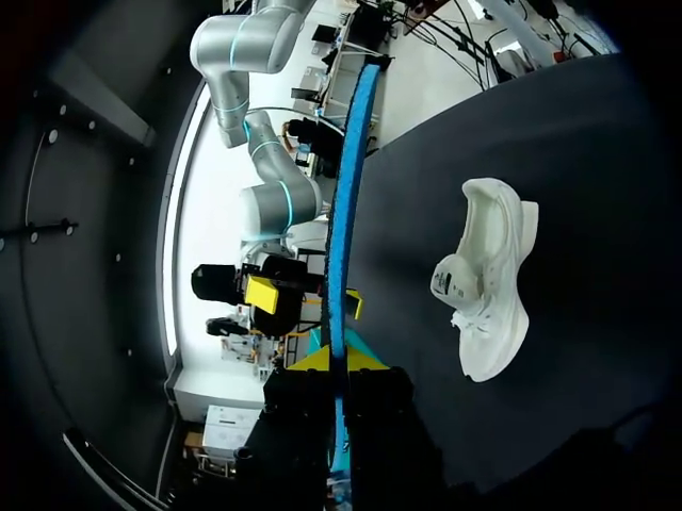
[INFO] depth at the surface at (180, 393): 2.4 meters.
[INFO] the surface at (196, 188) depth: 2.7 meters.
[INFO] distance from camera to the surface at (222, 346): 3.1 meters.
[INFO] proximity winner the surface at (306, 319) vs the surface at (376, 298): The surface at (376, 298).
